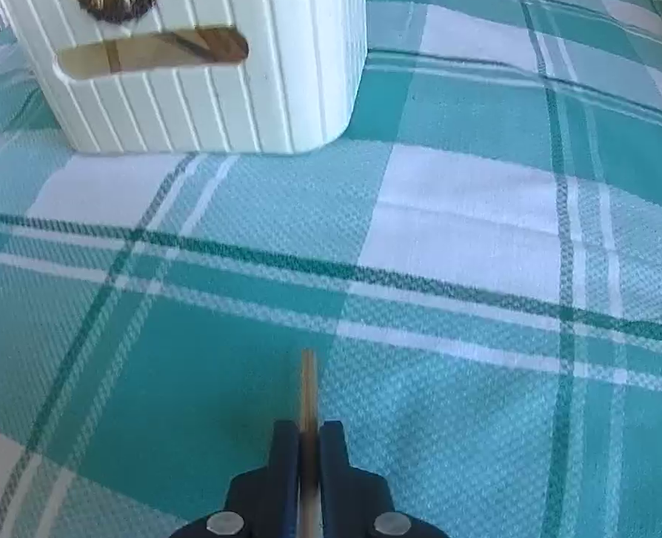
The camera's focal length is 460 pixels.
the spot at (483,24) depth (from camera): 287mm
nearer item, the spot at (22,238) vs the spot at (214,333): The spot at (214,333)
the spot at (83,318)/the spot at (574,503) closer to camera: The spot at (574,503)
